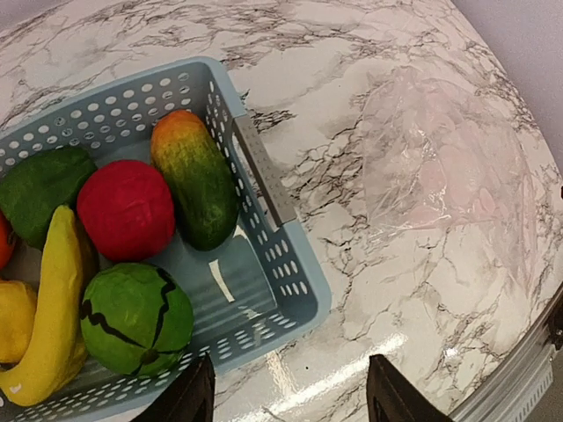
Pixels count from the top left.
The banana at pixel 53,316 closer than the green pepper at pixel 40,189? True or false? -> true
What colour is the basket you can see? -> The basket is a light greyish blue.
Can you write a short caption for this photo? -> A basket of colourful toy fruit and vegetables sits on a marble-patterned surface beside a sheet of clear plastic.
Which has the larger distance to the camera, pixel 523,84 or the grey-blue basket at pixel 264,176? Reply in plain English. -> Pixel 523,84.
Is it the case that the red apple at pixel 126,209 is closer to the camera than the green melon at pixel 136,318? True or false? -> false
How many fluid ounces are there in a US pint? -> There are 16 US fluid ounces in a US pint.
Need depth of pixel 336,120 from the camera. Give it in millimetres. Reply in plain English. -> Somewhere near 314 millimeters.
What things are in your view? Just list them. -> Basket, toy fruit and vegetables, clear plastic sheet, marble-patterned surface, dark gripper tips
